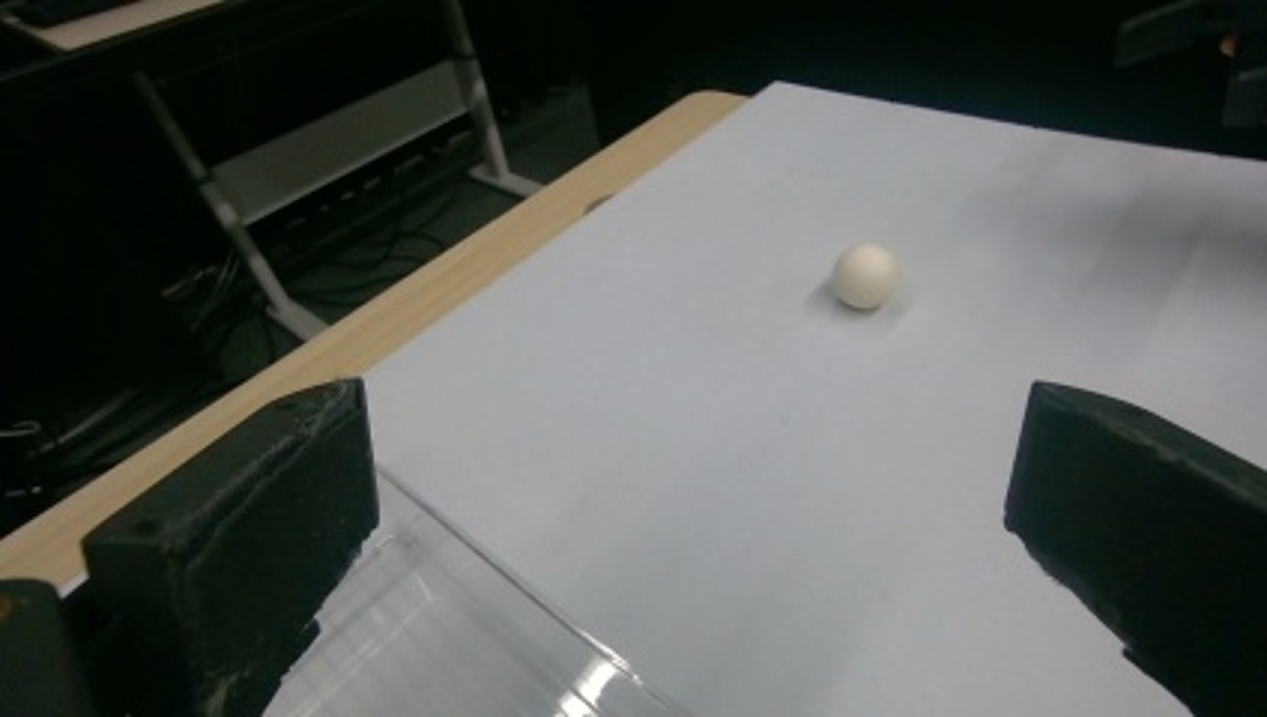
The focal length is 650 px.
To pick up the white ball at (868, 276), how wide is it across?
4.0 centimetres
